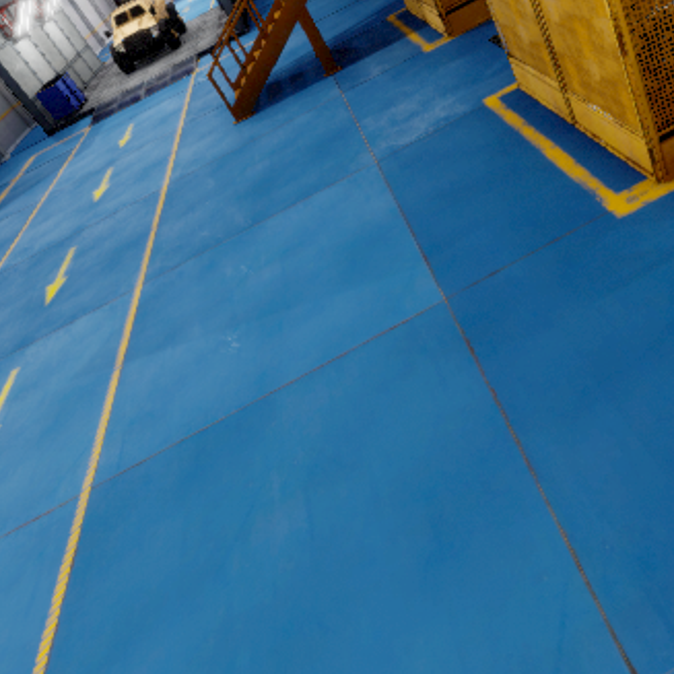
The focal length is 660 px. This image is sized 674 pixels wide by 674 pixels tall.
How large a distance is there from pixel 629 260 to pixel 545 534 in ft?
8.71

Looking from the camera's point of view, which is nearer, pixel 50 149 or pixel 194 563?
pixel 194 563

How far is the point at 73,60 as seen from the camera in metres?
29.2

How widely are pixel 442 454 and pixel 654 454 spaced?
1610 millimetres

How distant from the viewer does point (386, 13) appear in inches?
646

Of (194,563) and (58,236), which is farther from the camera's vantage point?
(58,236)

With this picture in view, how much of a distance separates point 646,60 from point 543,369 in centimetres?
298

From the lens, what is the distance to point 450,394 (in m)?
5.65

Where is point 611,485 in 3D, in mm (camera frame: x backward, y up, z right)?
(-4316, -970, 1822)

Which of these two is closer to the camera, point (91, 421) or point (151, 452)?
point (151, 452)

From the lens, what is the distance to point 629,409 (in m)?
4.61

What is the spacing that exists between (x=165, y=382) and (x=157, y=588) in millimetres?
2754

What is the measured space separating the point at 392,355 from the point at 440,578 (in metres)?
2.31

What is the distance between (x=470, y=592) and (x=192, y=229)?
8376 mm

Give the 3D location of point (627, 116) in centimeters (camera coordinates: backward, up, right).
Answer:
(-603, 220, 291)

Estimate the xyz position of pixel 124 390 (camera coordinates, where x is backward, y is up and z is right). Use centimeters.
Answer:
(-848, -56, -242)

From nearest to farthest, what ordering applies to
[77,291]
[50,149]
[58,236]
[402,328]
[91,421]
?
[402,328] → [91,421] → [77,291] → [58,236] → [50,149]

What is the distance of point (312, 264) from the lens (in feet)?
27.8

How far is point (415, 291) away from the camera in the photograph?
6949 mm

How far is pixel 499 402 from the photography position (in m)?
5.30

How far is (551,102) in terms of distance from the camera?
8.21 metres

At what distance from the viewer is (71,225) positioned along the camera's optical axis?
14794mm

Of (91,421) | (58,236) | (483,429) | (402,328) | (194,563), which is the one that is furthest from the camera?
(58,236)
